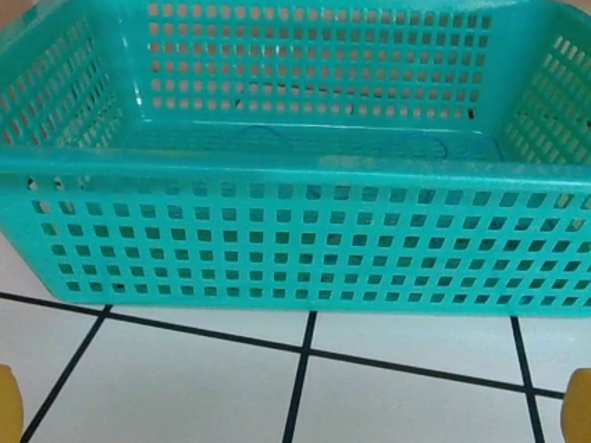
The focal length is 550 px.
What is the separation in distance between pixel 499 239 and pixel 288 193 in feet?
0.292

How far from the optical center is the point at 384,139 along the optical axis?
0.419m

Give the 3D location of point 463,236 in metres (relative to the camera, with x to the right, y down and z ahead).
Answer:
(0.068, 0.006, 0.224)

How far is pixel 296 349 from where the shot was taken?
0.257m

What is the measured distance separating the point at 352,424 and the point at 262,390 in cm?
4.0

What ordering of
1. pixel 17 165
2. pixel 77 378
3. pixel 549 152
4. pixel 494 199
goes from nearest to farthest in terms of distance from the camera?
pixel 17 165 < pixel 494 199 < pixel 77 378 < pixel 549 152

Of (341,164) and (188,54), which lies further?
(188,54)

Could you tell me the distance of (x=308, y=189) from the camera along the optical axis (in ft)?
0.674

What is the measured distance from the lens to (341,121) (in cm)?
42.6

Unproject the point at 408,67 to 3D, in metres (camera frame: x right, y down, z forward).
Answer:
(0.085, -0.117, 0.412)

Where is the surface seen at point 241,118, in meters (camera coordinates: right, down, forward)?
(-0.042, -0.080, 0.423)

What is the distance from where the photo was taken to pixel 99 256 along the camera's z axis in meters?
0.236

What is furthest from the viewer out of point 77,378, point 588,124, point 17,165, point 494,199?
point 588,124

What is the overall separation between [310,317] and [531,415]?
0.345 feet

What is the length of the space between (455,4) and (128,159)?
0.300 metres

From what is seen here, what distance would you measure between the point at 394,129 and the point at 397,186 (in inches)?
9.43

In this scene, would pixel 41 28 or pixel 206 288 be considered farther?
pixel 41 28

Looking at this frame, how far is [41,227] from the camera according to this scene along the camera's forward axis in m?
0.221

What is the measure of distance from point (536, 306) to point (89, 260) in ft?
0.683

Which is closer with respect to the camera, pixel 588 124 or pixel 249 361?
pixel 249 361

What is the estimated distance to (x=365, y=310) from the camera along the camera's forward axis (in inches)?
10.64

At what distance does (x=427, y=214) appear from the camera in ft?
0.695

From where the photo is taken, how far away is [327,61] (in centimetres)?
40.8
